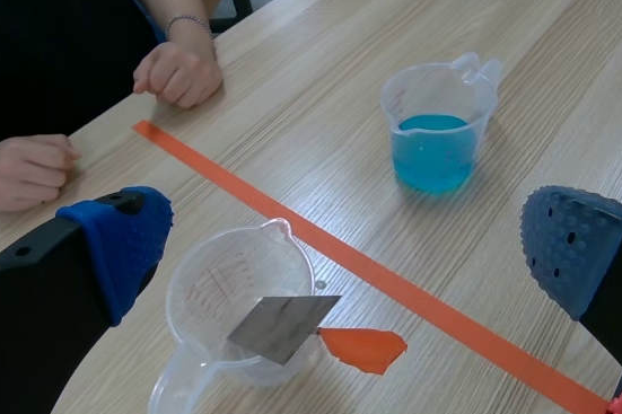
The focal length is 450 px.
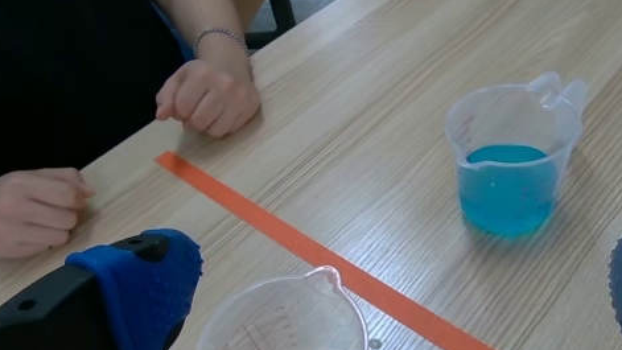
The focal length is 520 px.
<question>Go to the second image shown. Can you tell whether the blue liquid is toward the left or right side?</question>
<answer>Right.</answer>
